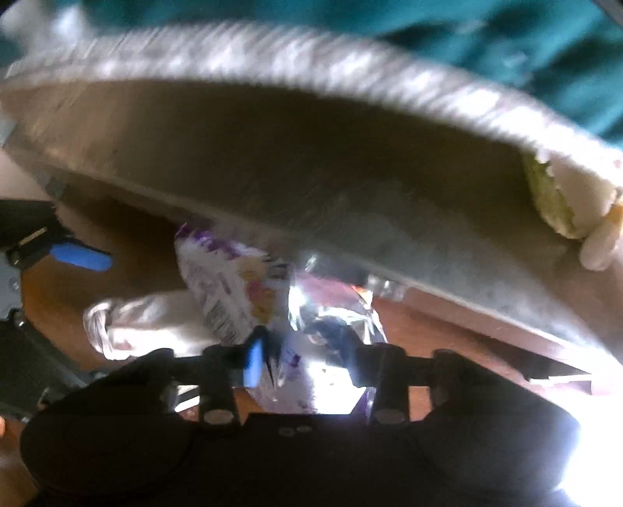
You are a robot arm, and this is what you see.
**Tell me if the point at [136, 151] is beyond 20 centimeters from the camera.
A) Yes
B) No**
B

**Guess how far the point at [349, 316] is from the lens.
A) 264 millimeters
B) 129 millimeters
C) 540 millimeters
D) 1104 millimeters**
B

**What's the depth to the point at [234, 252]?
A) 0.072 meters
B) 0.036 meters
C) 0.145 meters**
C

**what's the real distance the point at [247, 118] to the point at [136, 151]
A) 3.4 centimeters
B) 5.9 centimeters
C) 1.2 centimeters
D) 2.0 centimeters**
B

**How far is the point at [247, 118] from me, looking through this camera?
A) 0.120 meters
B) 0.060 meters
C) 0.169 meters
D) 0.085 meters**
A

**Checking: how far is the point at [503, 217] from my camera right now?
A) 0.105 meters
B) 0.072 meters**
A

